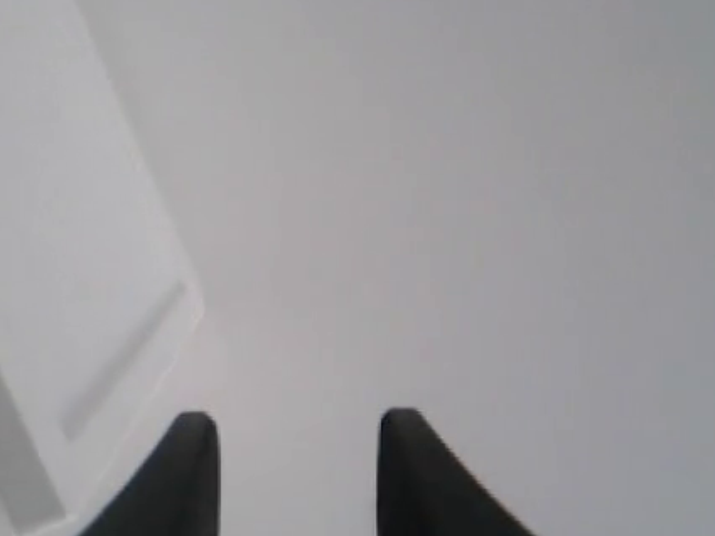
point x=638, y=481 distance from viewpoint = 0.535 metres
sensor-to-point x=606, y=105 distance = 0.483 metres
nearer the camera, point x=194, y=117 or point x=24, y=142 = point x=24, y=142
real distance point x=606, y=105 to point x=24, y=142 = 0.317 metres
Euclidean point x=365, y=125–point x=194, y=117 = 0.103 metres
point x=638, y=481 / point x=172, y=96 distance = 0.371 metres
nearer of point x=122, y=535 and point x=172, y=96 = point x=122, y=535
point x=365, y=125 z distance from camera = 0.491 metres
